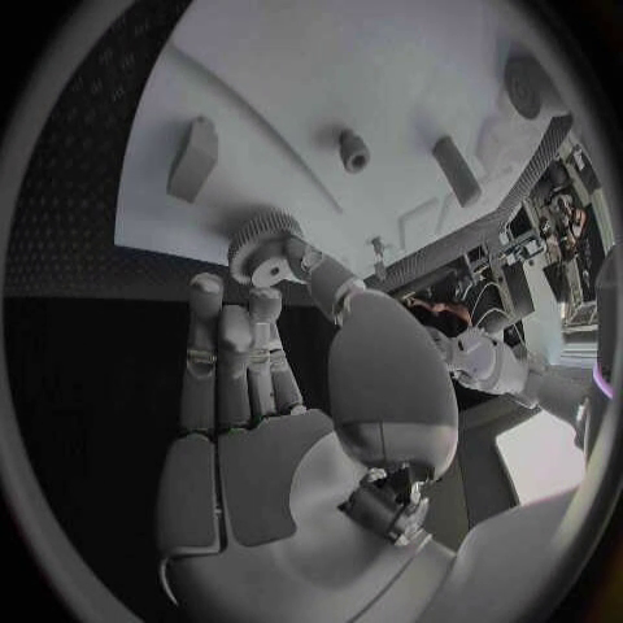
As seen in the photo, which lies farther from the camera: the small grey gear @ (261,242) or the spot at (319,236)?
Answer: The spot at (319,236)
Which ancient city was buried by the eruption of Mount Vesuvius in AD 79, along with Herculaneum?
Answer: Pompeii
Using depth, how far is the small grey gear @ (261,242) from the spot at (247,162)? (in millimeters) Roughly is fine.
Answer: 40 mm
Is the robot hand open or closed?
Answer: It is partly closed, with the thumb and fingertips near a toothed wheel.
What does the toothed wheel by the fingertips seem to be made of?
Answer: Probably plastic
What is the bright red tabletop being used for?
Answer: The tabletop is pale, not bright red.
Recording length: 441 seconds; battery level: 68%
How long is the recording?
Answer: The recording is 441 seconds long.
